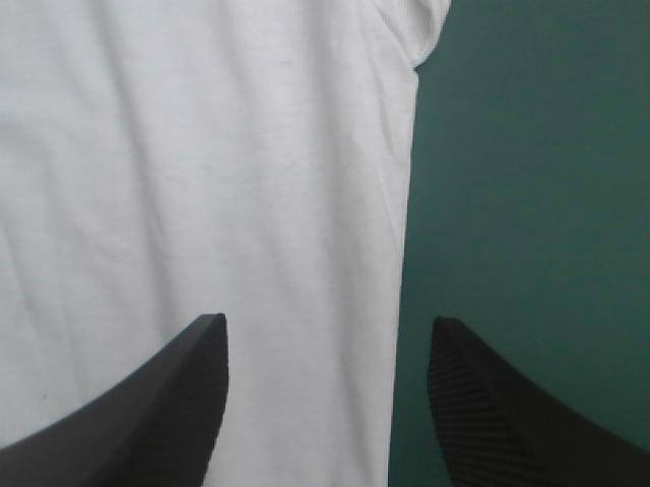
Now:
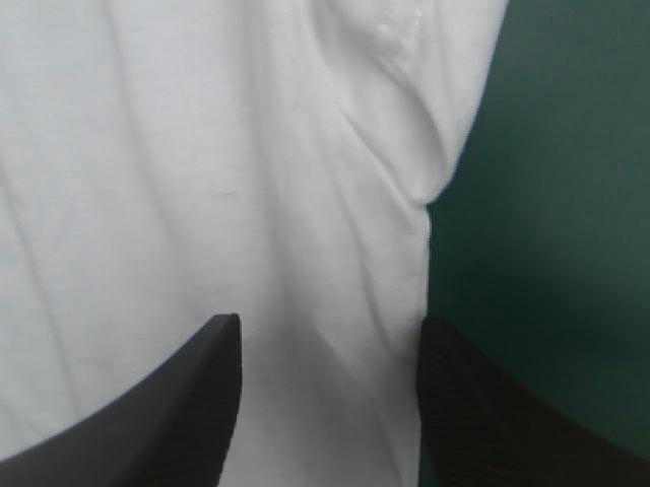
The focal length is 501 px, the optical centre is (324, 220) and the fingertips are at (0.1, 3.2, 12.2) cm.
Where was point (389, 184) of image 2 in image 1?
[402, 54]
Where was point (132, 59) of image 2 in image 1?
out of view
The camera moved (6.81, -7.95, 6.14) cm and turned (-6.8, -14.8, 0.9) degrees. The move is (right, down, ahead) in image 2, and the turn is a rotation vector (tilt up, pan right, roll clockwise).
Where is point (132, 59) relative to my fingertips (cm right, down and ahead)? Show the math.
Match in image 1: out of view, so can't triangulate
Depth by eye ~ 13.8 cm
Right of the camera = (x - centre x) * depth / focal length = (132 - 324) * 13.8 / 501 = -5.3 cm
Down from the camera = (y - centre y) * depth / focal length = (59 - 220) * 13.8 / 501 = -4.4 cm
Offset = (right, down, depth) - fingertips = (-5.3, -4.4, 13.8) - (0.1, 3.2, 12.2) = (-5.4, -7.6, 1.6) cm
Would closing now pinch that exact spot? no
